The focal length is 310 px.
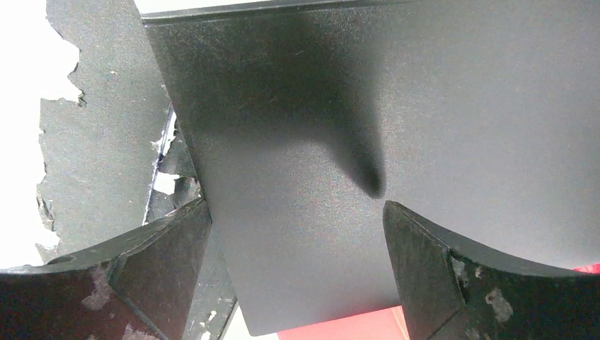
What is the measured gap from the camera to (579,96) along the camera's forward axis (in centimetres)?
14.3

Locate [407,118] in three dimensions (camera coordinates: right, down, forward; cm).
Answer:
(4.6, -2.3, 13.3)

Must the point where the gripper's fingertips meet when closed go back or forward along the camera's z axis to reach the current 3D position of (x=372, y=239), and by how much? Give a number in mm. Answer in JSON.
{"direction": "forward", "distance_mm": 22}

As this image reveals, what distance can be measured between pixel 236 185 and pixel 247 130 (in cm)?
2.7

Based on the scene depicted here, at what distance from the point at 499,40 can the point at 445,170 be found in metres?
0.061

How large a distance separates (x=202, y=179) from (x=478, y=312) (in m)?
0.110

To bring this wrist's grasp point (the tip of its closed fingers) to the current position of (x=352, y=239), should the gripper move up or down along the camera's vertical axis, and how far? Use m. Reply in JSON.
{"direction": "down", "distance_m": 0.021}

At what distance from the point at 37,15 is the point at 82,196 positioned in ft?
0.239

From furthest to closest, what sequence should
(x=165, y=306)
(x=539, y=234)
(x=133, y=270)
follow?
(x=539, y=234) → (x=165, y=306) → (x=133, y=270)

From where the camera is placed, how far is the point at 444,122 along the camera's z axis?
5.40 inches

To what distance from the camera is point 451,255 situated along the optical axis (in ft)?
0.268

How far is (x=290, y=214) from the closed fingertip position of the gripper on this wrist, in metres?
0.006

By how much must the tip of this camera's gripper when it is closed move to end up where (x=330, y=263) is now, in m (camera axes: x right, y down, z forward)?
(0.020, 0.037, 0.027)

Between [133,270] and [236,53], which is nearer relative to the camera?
[133,270]

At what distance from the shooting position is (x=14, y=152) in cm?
12.2

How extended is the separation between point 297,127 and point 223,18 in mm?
48

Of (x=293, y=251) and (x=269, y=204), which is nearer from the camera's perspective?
(x=269, y=204)

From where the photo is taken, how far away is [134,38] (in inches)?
4.25

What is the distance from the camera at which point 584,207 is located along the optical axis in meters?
0.188

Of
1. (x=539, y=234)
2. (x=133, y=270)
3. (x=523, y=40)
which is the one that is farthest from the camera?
(x=539, y=234)

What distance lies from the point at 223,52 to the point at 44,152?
8.6cm

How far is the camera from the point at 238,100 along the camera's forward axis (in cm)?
11.7

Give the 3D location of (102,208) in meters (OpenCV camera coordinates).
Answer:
(-0.092, 0.017, 0.141)

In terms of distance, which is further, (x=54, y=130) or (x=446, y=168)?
(x=446, y=168)

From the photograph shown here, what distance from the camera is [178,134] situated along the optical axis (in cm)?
13.0

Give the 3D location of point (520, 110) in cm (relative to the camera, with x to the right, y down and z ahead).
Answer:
(10.2, -2.8, 14.1)

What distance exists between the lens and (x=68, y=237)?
0.145m
